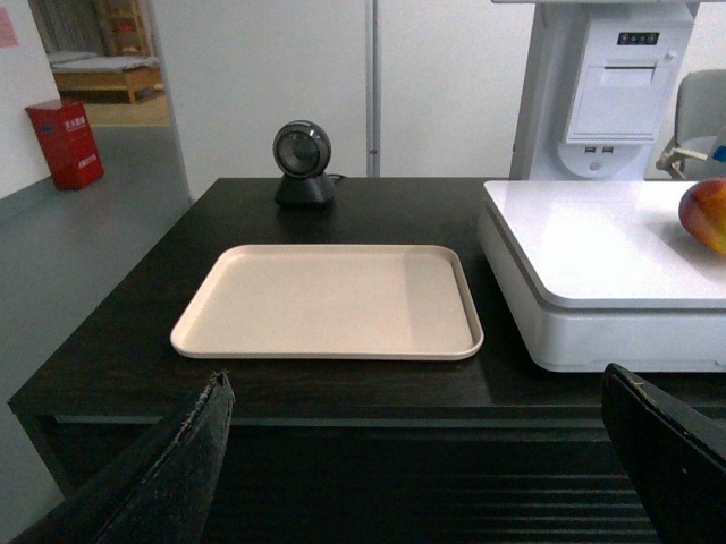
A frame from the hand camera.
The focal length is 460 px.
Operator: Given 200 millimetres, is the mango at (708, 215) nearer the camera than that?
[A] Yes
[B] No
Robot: [B] No
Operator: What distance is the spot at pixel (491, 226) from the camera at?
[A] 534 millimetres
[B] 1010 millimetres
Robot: [A] 534 millimetres
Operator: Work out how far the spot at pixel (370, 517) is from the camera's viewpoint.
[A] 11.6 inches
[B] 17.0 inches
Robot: [B] 17.0 inches
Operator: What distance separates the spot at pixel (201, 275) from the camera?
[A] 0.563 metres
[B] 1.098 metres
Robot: [A] 0.563 metres
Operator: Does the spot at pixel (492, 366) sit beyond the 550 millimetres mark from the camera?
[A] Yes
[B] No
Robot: [B] No
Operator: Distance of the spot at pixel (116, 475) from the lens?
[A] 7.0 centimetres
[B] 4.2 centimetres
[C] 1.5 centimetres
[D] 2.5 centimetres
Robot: [A] 7.0 centimetres
